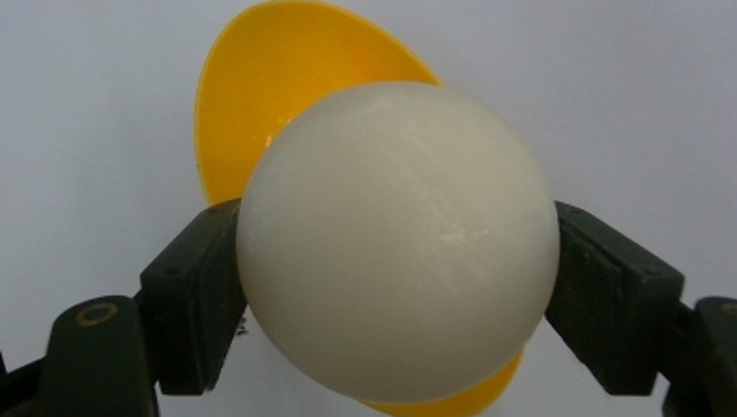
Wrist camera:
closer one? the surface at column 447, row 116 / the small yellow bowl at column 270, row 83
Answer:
The surface at column 447, row 116
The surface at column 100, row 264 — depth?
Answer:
Approx. 6.6 inches
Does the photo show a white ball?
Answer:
Yes
